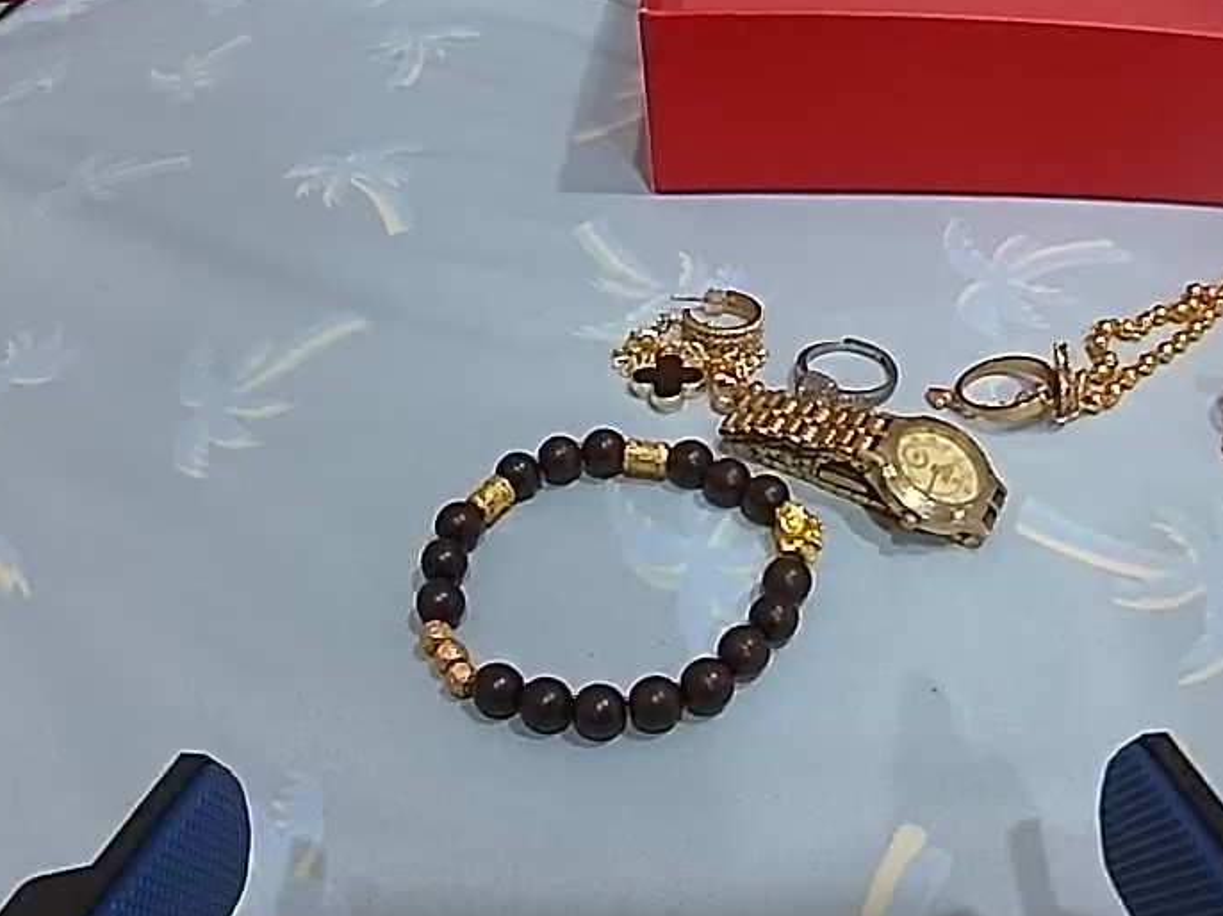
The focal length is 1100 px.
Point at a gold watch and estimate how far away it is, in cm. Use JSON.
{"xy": [917, 474], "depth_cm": 18.1}
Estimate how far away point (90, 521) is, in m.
0.20
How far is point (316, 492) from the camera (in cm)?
19.8
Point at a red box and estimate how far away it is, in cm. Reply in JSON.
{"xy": [819, 24], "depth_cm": 23.7}
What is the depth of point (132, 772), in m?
0.15
